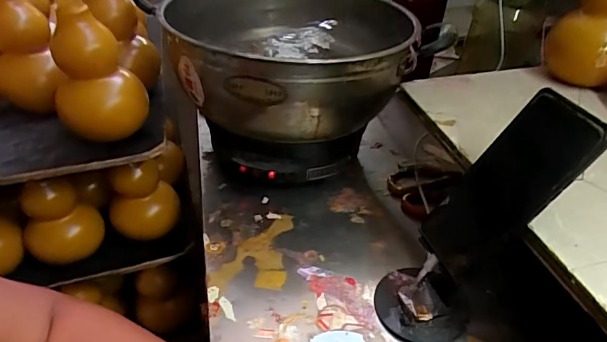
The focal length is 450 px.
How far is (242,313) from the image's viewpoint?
0.431 meters

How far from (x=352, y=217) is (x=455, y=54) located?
43.2cm

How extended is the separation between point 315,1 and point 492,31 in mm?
297

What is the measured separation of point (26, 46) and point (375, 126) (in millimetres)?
463

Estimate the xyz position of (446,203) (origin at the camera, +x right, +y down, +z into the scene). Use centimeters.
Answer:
(13.3, 3.0, 41.5)

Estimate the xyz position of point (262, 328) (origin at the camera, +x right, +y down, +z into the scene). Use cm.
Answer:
(-3.8, 14.8, 41.7)

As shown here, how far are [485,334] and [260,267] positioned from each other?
0.758ft

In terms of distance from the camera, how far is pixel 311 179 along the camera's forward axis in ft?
1.943

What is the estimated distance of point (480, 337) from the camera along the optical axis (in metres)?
0.408

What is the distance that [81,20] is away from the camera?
48.0 cm

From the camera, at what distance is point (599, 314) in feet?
0.973

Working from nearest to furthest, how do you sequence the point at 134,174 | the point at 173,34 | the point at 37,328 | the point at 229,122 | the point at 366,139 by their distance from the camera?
the point at 37,328 → the point at 173,34 → the point at 229,122 → the point at 134,174 → the point at 366,139

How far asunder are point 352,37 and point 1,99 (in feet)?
1.505

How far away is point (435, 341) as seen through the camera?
0.409 m

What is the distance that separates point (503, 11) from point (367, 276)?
41.8cm

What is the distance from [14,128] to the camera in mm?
581

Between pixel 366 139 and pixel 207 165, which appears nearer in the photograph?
pixel 207 165

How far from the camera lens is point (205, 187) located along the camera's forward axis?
0.589m

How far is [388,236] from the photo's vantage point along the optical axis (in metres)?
0.524

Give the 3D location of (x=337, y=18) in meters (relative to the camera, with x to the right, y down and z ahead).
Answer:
(0.048, -0.212, 0.652)

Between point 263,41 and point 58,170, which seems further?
point 263,41

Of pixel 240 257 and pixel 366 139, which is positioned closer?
pixel 240 257

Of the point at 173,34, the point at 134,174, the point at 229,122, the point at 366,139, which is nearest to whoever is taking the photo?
the point at 173,34
